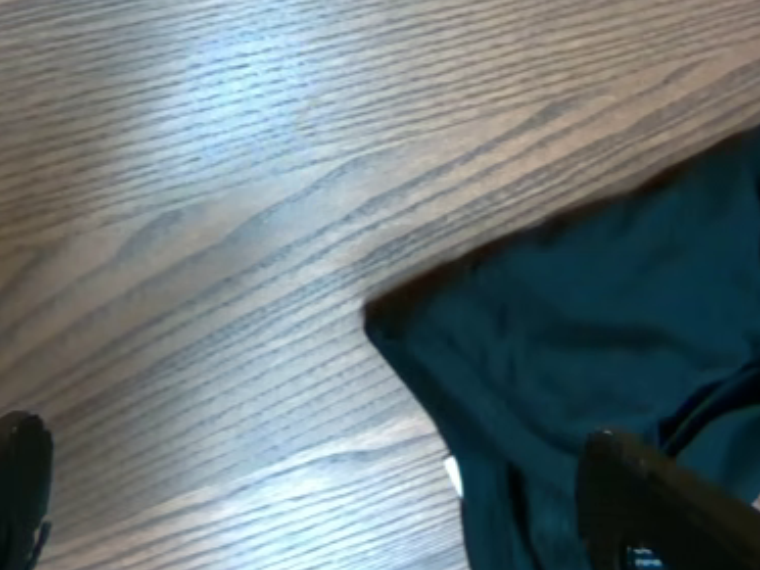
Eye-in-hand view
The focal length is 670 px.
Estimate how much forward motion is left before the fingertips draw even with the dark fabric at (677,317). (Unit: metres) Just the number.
0.187
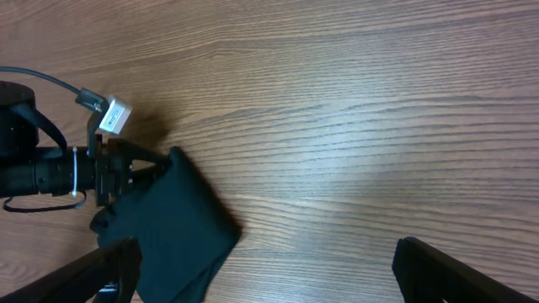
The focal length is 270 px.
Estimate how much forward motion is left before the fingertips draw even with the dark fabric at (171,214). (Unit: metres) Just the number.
0.248
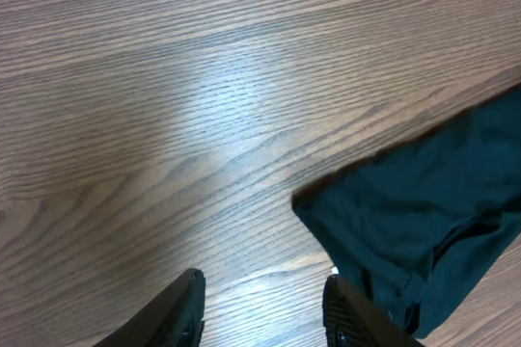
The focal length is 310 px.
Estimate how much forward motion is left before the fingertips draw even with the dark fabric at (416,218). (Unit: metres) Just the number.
0.186
